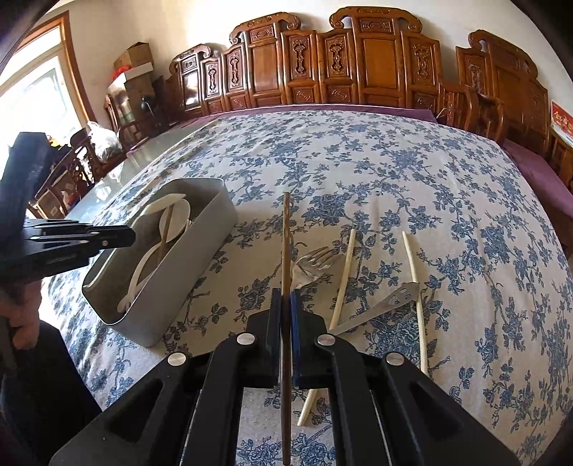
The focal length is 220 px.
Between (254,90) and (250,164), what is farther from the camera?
(254,90)

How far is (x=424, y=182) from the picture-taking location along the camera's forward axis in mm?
276

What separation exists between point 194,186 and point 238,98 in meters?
1.383

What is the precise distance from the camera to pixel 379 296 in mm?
178

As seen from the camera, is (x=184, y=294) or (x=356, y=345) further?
(x=184, y=294)

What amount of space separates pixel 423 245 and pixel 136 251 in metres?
0.358

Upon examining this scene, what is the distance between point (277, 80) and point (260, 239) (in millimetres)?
1332

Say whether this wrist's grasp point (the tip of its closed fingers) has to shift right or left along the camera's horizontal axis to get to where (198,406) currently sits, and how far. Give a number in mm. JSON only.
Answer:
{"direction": "left", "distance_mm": 25}

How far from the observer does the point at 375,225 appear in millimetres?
235

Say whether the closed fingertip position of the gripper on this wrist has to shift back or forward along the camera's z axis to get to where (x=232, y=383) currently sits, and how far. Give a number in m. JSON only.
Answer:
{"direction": "back", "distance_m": 0.072}

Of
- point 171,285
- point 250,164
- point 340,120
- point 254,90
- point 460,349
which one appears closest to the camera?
point 460,349

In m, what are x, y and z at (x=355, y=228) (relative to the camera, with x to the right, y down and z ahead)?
(0.079, -0.015, 0.238)

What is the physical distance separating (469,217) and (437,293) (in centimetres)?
13.8

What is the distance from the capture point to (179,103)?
59.07 inches

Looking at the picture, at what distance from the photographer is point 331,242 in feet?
0.757

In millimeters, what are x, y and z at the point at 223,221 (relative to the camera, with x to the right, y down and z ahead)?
(-72, -24, 250)

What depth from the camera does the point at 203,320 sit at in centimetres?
19.1

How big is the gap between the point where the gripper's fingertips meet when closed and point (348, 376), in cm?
7.3

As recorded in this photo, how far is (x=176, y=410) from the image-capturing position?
0.154 ft

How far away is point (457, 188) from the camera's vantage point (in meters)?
0.257

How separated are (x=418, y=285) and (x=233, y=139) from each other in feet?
1.736

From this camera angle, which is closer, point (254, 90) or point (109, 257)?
point (109, 257)

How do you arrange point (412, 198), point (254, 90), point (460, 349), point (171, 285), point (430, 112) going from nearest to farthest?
1. point (460, 349)
2. point (171, 285)
3. point (412, 198)
4. point (430, 112)
5. point (254, 90)

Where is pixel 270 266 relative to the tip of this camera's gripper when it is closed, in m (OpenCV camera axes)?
(-0.016, -0.011, 0.093)

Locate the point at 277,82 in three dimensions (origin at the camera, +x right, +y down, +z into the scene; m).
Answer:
(-0.047, -0.998, 1.126)

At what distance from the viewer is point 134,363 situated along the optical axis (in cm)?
16.2

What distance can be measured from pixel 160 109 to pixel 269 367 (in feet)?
7.081
